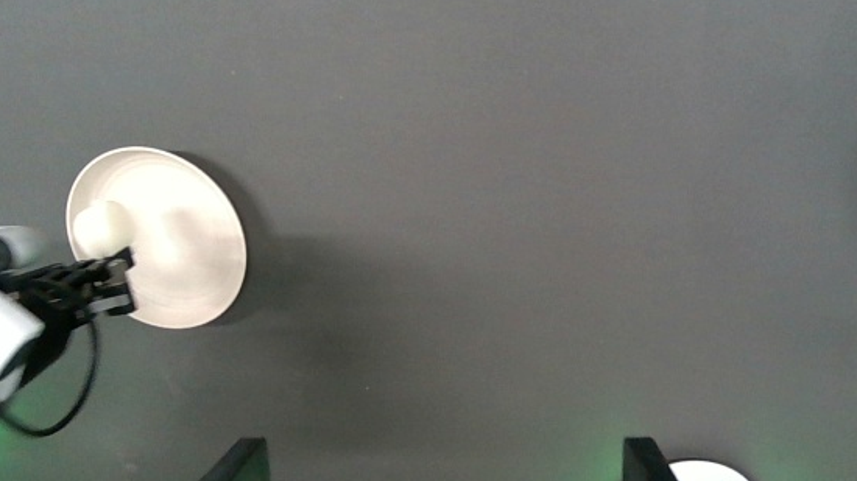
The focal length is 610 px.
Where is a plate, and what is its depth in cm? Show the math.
Pixel: (183, 246)
Edges: (91, 163), (228, 307)
Size in the image = sqrt((228 - 91)**2 + (307 - 163)**2) = 199 px
Actual size ~ 19.9 cm
Distance from the camera = focal length * actual size / size in the image = 610 * 19.9 / 199 = 61.0 cm
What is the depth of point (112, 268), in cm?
48.5
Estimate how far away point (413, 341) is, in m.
0.653
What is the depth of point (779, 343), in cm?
60.2
